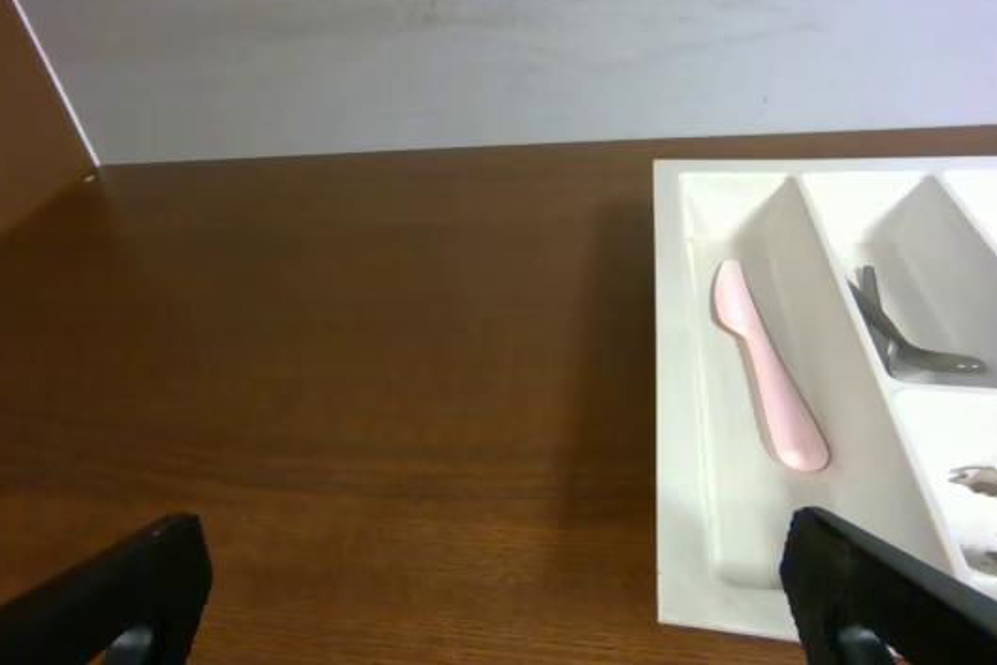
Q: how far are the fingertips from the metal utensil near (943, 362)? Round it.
roughly 32 cm

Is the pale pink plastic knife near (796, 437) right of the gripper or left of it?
right

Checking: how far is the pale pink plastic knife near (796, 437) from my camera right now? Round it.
roughly 30 cm

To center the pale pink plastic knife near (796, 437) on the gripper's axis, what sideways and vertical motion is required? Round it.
right by 14 cm, down by 11 cm

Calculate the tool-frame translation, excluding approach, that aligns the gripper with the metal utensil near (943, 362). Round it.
right by 23 cm, down by 8 cm

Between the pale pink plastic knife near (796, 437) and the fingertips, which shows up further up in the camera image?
the pale pink plastic knife near (796, 437)

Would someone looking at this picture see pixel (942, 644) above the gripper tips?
no

